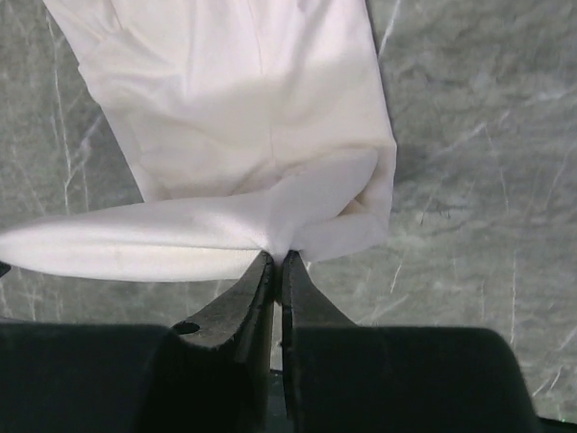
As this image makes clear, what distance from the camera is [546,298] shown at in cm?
29.1

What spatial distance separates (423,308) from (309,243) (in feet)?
0.698

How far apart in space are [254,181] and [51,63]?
235 millimetres

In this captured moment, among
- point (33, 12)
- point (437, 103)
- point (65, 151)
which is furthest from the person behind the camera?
point (65, 151)

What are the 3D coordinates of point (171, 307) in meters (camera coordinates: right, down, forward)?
(-0.137, 0.106, 0.446)

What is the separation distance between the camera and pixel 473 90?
0.250 m

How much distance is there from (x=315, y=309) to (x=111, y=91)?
321mm

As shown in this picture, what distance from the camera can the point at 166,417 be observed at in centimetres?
3.6

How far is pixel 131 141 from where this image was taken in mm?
362

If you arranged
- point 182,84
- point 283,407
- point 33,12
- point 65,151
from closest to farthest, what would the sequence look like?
point 283,407 → point 182,84 → point 33,12 → point 65,151

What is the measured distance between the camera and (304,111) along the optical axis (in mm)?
284

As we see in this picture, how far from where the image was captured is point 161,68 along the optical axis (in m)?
0.308

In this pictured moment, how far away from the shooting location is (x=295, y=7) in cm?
25.5

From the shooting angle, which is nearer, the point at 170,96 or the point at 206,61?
the point at 206,61

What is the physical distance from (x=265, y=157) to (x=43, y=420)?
28.6cm

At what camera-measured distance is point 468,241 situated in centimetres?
29.3

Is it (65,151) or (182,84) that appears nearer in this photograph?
(182,84)

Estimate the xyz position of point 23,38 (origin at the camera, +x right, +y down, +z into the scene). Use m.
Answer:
(-0.253, -0.170, 0.358)

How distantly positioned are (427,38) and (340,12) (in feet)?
0.199

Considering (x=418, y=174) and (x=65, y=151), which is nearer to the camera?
(x=418, y=174)

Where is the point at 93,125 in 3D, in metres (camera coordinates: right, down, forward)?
(-0.193, -0.090, 0.373)

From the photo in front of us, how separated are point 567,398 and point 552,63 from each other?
0.278 meters

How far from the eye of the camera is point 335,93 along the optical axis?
272 mm
